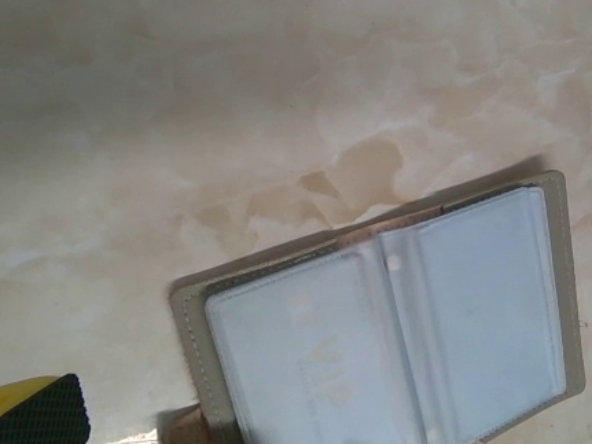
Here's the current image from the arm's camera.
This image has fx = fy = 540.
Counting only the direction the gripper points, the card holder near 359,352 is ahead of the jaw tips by 3.2in.
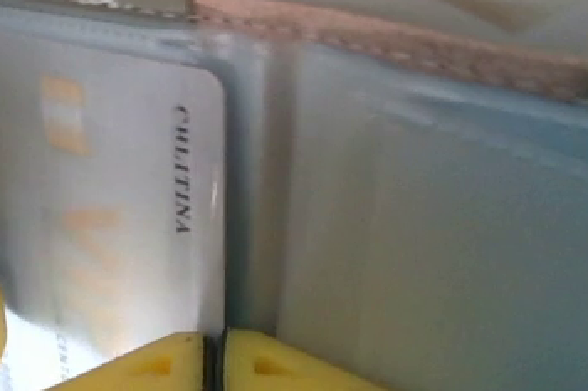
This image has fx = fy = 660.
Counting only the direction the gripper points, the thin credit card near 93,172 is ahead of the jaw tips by 0.6in.
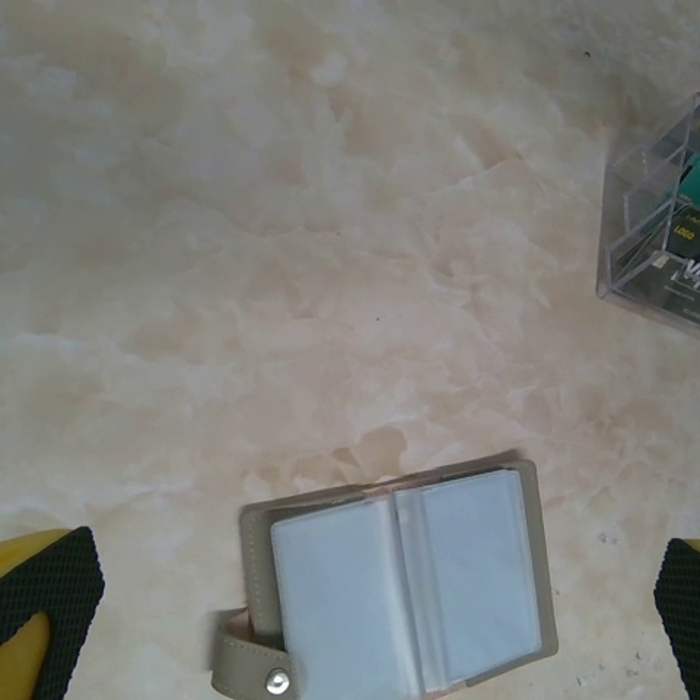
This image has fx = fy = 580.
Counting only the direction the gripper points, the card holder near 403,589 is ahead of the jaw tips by 4.8in.
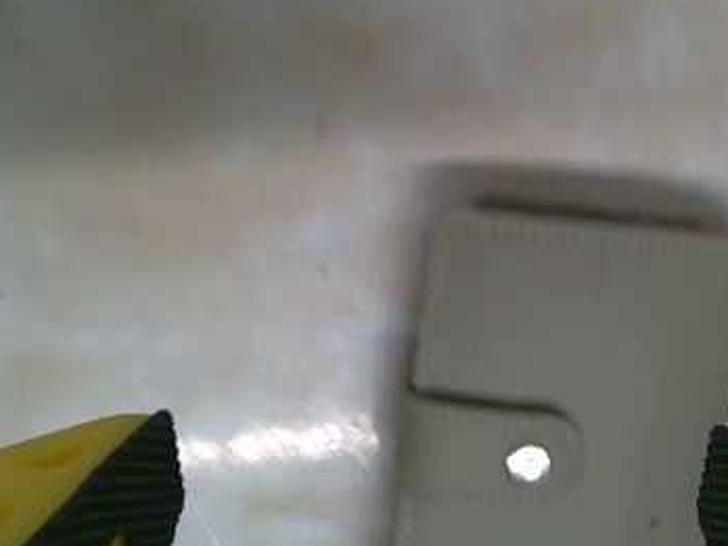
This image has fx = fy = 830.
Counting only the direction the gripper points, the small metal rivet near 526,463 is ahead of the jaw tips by 2.5in.
